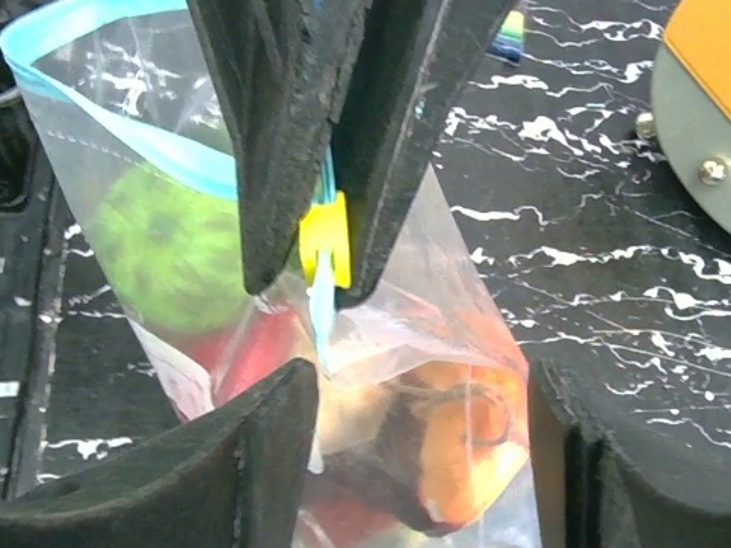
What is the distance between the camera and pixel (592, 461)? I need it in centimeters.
8

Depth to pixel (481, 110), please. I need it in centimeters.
55

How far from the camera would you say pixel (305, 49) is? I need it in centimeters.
10

